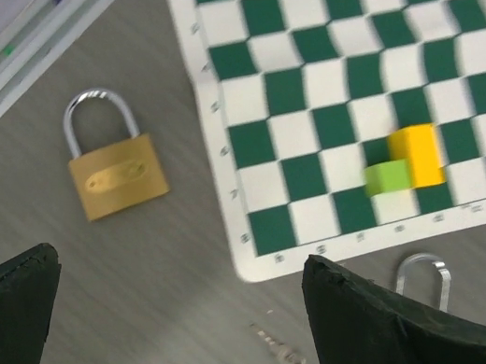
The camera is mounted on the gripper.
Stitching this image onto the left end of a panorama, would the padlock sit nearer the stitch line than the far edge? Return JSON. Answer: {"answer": "no"}
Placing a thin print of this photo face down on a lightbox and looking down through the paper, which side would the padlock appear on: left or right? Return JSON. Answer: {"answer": "right"}
